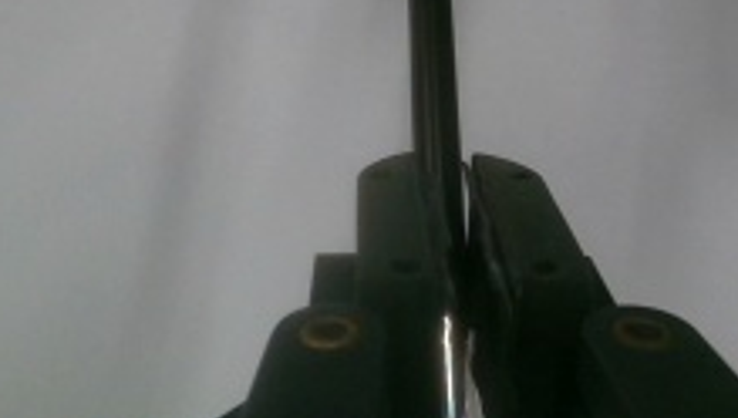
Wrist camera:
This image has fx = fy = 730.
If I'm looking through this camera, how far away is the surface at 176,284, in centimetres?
17.2
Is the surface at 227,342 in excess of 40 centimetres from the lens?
No.
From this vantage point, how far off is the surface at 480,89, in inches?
8.0
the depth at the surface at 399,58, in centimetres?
20.1
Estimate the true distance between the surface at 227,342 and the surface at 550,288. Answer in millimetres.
110
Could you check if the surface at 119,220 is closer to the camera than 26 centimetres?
Yes.
